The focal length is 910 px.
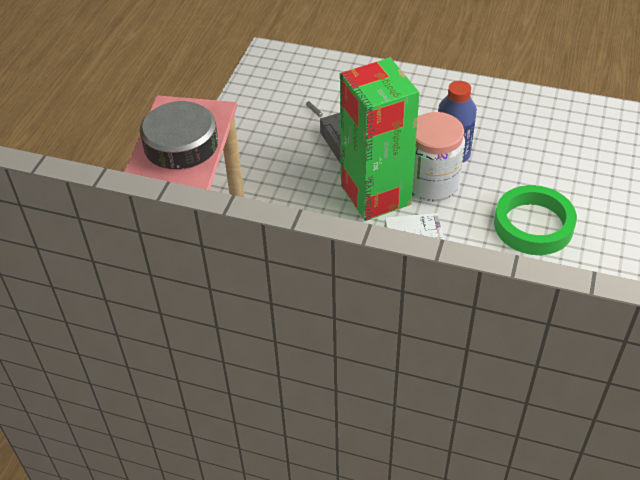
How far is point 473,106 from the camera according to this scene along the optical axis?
120.5cm

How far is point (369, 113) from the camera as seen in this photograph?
1.055m

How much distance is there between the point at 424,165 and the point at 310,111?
25.2cm

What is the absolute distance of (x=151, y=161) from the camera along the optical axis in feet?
3.319

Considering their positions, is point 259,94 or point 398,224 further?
point 259,94

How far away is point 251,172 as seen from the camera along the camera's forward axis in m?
1.259

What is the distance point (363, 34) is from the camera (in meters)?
2.905

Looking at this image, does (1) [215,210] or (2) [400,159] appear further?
(2) [400,159]

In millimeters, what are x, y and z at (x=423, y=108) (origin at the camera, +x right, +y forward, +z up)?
(153, 1340, 195)

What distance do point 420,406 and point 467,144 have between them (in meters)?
0.618

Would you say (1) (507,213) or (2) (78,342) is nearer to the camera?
(2) (78,342)

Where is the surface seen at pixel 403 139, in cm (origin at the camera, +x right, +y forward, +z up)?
(10.3, 111.1, 12.3)

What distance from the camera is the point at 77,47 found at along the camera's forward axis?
2896 millimetres

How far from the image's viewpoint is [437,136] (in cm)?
114.8

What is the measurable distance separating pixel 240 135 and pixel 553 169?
44.5cm

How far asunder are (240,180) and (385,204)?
19.2 cm

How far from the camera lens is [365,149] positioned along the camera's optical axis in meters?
1.097
